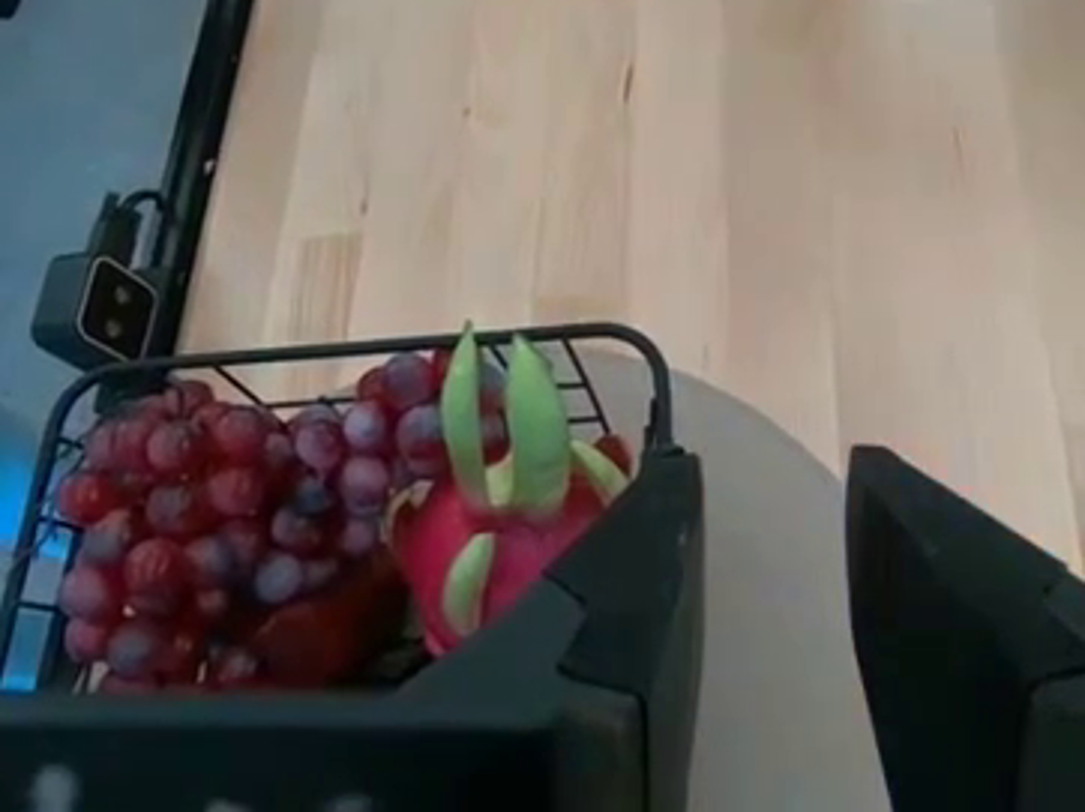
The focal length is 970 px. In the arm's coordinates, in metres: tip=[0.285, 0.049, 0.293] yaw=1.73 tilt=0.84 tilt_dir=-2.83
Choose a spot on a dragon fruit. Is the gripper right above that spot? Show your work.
Dragon fruit: at (487, 510)
Spot straight below the gripper: (804, 745)
Offset right in the image ≈ -0.090 m
Offset up in the image ≈ 0.057 m
Image right, in the arm's axes = (cos(yaw), sin(yaw)) = (cos(1.73), sin(1.73)) = (-0.159, 0.987)
Image up, in the arm's axes = (-sin(yaw), cos(yaw)) = (-0.987, -0.159)
Move = offset right · image right + offset up · image up = -0.090 · (-0.159, 0.987) + 0.057 · (-0.987, -0.159) = (-0.042, -0.098) m
Target = tip + move = (0.285, 0.049) + (-0.042, -0.098) = (0.243, -0.049) m
Length of the move = √((-0.042)² + (-0.098)²) = 0.107 m
Lined up (within 0.02 m)? 0.107 ≥ 0.02, so no
